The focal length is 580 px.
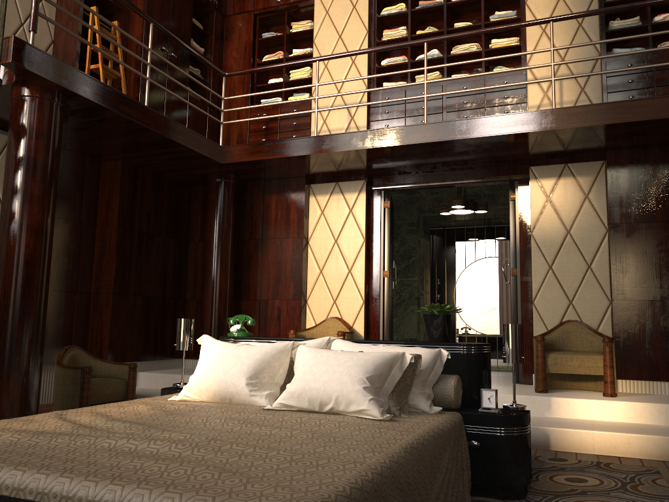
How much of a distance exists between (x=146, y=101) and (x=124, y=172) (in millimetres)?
1047

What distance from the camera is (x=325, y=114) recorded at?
5844mm

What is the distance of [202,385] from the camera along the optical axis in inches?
99.6

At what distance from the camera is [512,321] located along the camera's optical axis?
508cm

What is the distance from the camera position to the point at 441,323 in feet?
9.75

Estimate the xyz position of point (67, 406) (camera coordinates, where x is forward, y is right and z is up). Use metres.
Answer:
(4.05, -1.86, -1.08)

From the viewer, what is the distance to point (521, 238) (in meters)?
5.10

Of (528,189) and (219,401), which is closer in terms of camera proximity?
(219,401)

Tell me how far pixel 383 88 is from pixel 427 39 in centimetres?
53

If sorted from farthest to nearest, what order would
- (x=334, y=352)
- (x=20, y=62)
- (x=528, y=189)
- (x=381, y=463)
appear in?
(x=528, y=189), (x=20, y=62), (x=334, y=352), (x=381, y=463)

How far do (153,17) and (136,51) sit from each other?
0.41 meters

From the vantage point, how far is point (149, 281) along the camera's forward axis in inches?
219

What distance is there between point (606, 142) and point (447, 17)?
6.94ft

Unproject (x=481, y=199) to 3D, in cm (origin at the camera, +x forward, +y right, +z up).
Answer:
(674, 171, 60)

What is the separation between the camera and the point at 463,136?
4519 mm

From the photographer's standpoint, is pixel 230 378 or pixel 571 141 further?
pixel 571 141

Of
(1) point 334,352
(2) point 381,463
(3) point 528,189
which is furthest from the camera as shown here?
(3) point 528,189

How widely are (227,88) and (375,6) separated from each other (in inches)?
71.5

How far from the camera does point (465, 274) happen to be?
23.0 ft

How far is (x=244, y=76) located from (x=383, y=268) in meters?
2.66

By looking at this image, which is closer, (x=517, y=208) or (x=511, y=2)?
(x=517, y=208)

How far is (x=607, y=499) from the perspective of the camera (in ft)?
8.33

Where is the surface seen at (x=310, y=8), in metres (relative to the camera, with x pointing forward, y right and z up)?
(6.26, -0.26, 2.62)
